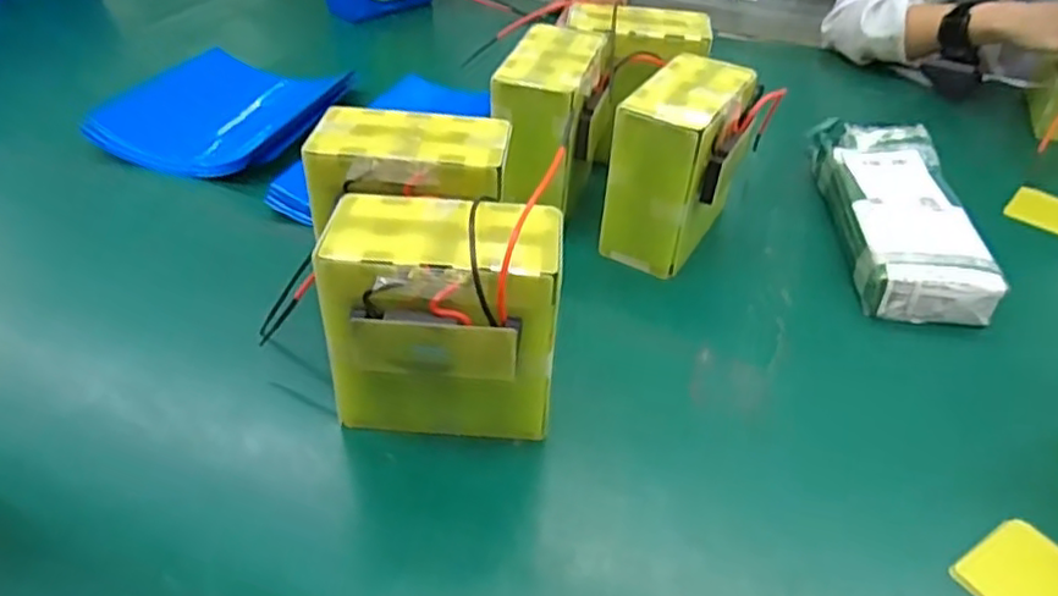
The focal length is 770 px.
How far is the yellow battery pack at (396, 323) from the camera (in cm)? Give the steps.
Endpoints: (315, 284), (562, 284)
Physical size ≈ 16.1 cm
Size in pixels = 562 - 315 = 247 px
Distance = focal length × physical size / size in pixels = 770 × 16.1 / 247 = 50.2 cm
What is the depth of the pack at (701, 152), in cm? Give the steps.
Endpoints: (724, 61), (615, 261)
Physical size ≈ 20.2 cm
Size in pixels = √((724 - 615)² + (261 - 61)²) = 228 px
Distance = focal length × physical size / size in pixels = 770 × 20.2 / 228 = 68.2 cm
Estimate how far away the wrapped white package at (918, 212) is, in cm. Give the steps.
Endpoints: (875, 125), (948, 325)
Physical size ≈ 20.1 cm
Size in pixels = √((948 - 875)² + (325 - 125)²) = 213 px
Distance = focal length × physical size / size in pixels = 770 × 20.1 / 213 = 72.7 cm
